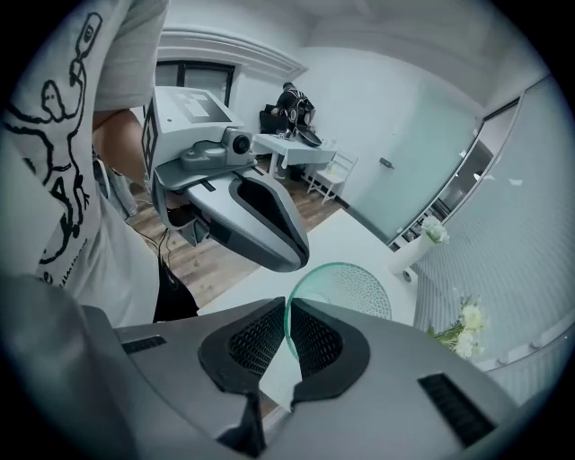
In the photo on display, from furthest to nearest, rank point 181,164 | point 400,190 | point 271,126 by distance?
point 271,126 → point 400,190 → point 181,164

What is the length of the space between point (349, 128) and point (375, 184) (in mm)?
930

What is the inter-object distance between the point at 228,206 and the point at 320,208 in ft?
6.740

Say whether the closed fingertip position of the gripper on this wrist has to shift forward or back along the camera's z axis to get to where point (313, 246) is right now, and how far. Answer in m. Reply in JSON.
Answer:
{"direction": "forward", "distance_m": 0.409}

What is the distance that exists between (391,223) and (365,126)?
1.475 meters

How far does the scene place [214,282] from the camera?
1.022m

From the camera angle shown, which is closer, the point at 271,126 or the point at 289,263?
the point at 289,263

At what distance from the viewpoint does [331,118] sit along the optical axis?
170.9 cm

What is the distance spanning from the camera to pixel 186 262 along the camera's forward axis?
103.7 cm

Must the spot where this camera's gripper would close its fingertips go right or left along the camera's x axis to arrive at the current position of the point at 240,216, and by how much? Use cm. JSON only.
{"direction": "left", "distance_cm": 3.1}

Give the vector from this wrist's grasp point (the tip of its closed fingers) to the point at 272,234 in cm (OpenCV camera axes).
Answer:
(-0.6, -4.9, 0.3)

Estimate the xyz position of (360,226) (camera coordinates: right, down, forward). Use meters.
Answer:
(0.395, -0.020, 0.683)

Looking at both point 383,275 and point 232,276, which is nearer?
point 383,275

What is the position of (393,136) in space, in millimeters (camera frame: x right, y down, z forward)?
(1375, -1229, 1266)

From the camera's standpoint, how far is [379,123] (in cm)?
131.2

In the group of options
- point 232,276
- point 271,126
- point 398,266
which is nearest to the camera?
point 398,266

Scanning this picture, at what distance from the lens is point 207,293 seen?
3.126 ft

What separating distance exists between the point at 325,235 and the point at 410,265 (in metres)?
0.411

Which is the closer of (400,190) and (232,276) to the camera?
(232,276)

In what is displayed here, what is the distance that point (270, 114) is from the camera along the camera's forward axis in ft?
6.683

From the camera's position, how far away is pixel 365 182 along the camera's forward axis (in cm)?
183.5

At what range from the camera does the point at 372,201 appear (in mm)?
1865

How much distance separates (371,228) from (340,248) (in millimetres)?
1904

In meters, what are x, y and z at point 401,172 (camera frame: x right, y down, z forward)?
(1.509, -0.782, 1.405)

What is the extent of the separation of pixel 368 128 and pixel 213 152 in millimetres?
2239

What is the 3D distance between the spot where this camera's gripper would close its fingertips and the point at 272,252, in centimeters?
3.7

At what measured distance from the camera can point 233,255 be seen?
1219 mm
